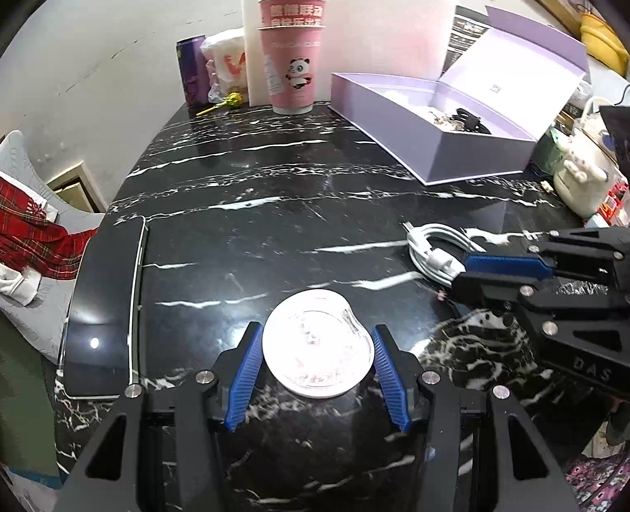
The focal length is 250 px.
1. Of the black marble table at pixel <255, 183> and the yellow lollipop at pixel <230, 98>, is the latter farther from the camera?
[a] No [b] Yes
[b]
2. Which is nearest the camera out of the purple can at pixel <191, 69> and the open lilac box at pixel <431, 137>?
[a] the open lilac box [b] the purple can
[a]
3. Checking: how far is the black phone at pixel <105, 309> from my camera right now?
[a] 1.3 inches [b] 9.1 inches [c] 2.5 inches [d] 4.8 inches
[d]
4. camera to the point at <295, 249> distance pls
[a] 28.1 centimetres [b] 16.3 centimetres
[b]
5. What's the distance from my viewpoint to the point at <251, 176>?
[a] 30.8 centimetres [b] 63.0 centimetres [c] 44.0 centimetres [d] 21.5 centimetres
[d]
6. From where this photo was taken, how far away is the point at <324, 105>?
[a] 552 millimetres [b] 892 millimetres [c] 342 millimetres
[c]
